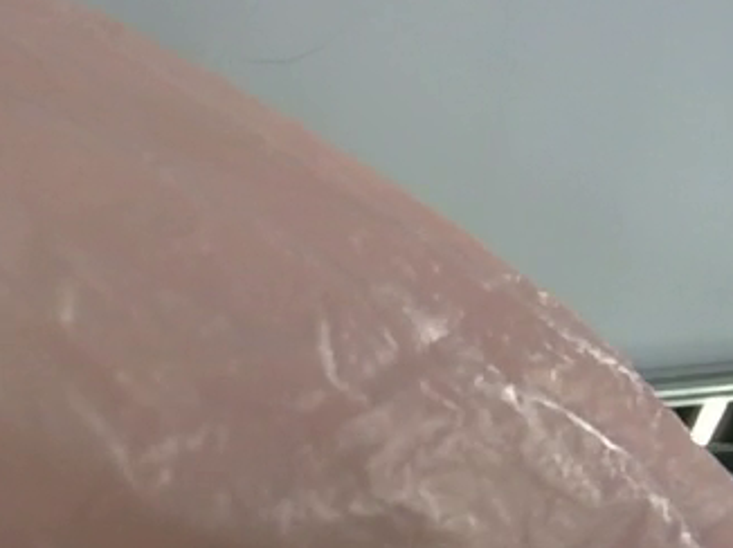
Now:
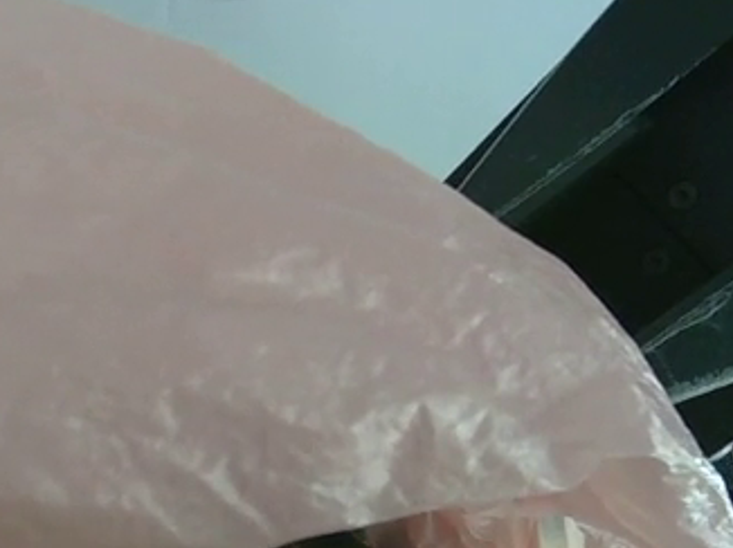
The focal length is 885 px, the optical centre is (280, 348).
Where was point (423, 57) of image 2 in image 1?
[447, 136]
